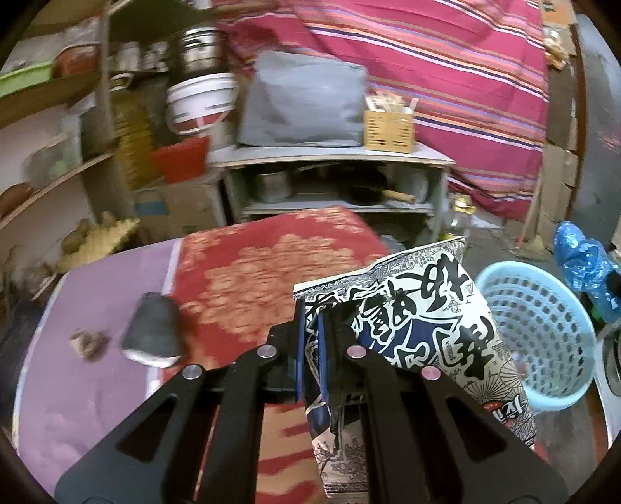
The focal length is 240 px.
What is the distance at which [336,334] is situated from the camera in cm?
8.8

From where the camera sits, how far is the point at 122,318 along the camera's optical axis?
259 mm

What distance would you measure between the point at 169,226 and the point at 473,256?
1418 millimetres

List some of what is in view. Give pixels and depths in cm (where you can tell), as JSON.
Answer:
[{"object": "basket", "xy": [539, 330]}, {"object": "small brown scrap", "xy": [88, 342]}, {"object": "dark wrapper", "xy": [151, 330], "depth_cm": 19.9}, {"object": "red-and-purple covered table", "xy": [263, 271], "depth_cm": 33.8}, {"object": "black-and-white printed snack bag", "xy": [419, 333], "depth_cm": 11.0}]

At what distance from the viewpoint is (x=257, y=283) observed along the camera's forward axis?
0.317m

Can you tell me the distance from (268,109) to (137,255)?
0.656m

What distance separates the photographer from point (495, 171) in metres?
0.973

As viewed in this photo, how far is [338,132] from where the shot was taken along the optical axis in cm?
71.9

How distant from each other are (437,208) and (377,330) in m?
0.779

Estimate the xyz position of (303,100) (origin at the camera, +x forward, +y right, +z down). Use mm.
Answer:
(675, -24, -473)

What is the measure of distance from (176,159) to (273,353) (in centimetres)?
77.8

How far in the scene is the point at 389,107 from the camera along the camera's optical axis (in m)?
0.637

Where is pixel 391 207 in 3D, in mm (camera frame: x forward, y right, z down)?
(791, 277, -137)

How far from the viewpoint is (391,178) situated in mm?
864

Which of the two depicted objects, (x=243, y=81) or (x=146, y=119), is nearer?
(x=146, y=119)

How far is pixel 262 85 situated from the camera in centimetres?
67.9

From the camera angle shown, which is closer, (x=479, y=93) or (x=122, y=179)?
(x=122, y=179)

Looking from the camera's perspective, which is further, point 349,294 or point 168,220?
point 168,220
